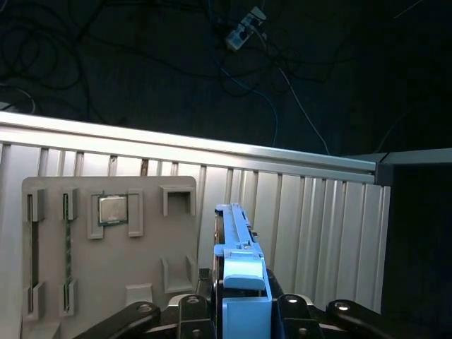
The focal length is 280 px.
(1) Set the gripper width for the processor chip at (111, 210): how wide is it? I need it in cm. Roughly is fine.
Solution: 3 cm wide.
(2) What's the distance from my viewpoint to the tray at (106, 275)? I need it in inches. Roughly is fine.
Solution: Roughly 14 in from the viewpoint.
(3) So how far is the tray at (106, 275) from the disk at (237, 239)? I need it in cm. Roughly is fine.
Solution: Looks like 27 cm.
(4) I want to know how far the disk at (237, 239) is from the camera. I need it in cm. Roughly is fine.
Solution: I'd say 15 cm.
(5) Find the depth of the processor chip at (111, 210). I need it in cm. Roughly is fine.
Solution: Estimated at 34 cm.
